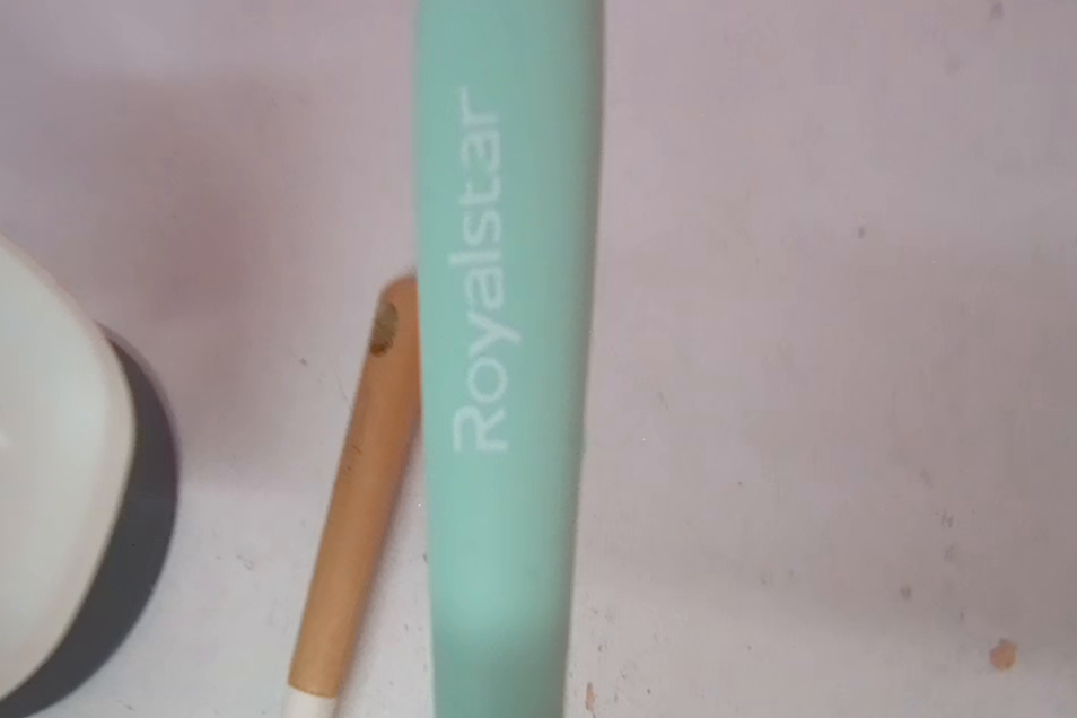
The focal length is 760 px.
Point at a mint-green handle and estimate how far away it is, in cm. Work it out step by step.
Location: (506, 133)
Opposite edges: (420, 286), (592, 286)
Size in pixels = 592 − 420 = 172 px
Real size ≈ 1.6 cm
Distance = focal length × real size ÷ size in pixels = 760 × 1.6 ÷ 172 = 7.1 cm
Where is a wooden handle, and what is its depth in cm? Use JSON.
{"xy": [385, 405], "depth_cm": 24.2}
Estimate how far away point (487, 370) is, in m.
0.070
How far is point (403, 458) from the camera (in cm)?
24.5
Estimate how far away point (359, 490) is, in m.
0.237
